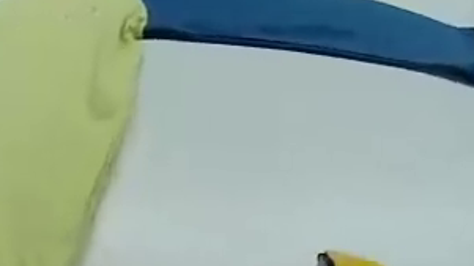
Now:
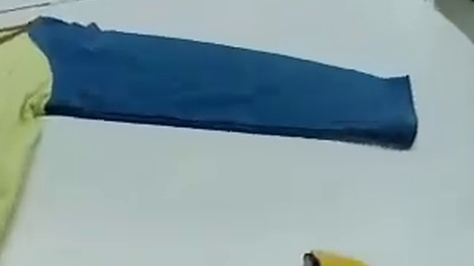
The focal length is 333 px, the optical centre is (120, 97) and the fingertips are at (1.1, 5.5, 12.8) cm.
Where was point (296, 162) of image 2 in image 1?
[388, 92]
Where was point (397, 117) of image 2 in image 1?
[471, 59]
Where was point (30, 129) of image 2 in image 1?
[132, 52]
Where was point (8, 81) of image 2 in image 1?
[92, 14]
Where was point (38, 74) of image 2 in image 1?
[126, 5]
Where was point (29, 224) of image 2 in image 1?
[145, 140]
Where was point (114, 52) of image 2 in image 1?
out of view
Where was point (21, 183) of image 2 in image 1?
[131, 100]
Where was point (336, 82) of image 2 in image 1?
[413, 24]
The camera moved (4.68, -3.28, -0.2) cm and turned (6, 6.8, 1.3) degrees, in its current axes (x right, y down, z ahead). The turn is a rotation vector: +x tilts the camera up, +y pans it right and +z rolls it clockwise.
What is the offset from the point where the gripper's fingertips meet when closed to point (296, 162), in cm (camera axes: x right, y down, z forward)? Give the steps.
Match in image 1: (388, 92)
Lens distortion: too large to triangulate
Depth: about 18.2 cm
Right of the camera: about 10.9 cm
Down from the camera: about 4.0 cm
From the fingertips = (right, down, depth) - fingertips = (10.9, 4.0, 18.2) - (1.1, 5.5, 12.8) = (9.8, -1.5, 5.4) cm
Would the fingertips close on that exact spot? no
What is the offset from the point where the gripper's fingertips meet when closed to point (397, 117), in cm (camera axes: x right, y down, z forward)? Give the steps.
Match in image 1: (471, 59)
Lens distortion: too large to triangulate
Depth: about 18.2 cm
Right of the camera: about 20.4 cm
Down from the camera: about 1.5 cm
From the fingertips = (right, down, depth) - fingertips = (20.4, 1.5, 18.2) - (1.1, 5.5, 12.8) = (19.3, -4.0, 5.4) cm
Would the fingertips close on that exact spot? no
